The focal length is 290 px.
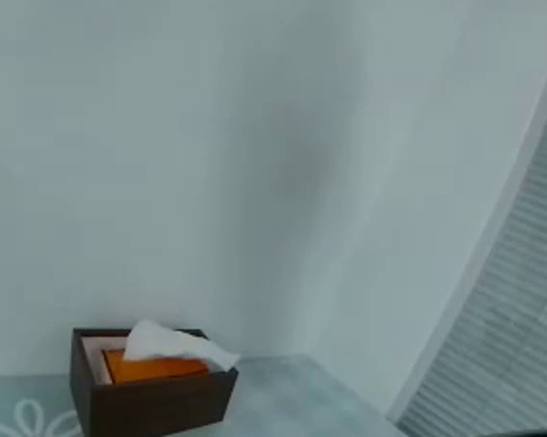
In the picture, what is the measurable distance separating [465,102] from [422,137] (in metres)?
0.137

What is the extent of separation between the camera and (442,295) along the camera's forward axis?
1.699 ft

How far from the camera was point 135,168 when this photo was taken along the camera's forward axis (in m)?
0.391

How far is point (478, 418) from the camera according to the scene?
377mm

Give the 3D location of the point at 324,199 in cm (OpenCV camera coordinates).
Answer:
(10.2, -4.1, 60.7)

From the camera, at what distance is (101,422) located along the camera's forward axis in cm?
26.3

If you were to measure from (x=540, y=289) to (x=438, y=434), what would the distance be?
379 millimetres

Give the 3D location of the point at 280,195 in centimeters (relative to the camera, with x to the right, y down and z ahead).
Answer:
(1.1, -4.1, 54.1)

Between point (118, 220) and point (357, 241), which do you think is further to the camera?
point (357, 241)

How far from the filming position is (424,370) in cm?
49.1

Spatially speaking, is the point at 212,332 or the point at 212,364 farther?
the point at 212,332

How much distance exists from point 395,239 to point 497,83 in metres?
0.468

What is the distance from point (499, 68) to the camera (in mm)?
591

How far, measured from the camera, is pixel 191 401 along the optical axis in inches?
13.28

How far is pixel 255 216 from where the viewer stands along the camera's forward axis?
52.1 centimetres

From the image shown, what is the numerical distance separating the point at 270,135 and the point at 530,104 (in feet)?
1.887

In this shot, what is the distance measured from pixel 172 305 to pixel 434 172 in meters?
0.601

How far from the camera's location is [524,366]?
0.359 metres

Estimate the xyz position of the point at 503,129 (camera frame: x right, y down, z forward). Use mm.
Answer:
(485, -238, 541)

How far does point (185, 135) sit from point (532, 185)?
63.6 centimetres

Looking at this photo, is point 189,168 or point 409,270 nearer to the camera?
point 189,168

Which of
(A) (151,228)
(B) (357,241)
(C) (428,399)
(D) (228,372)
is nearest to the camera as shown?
(D) (228,372)

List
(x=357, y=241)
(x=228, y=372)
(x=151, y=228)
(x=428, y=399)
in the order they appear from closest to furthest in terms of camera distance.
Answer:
(x=228, y=372)
(x=151, y=228)
(x=428, y=399)
(x=357, y=241)
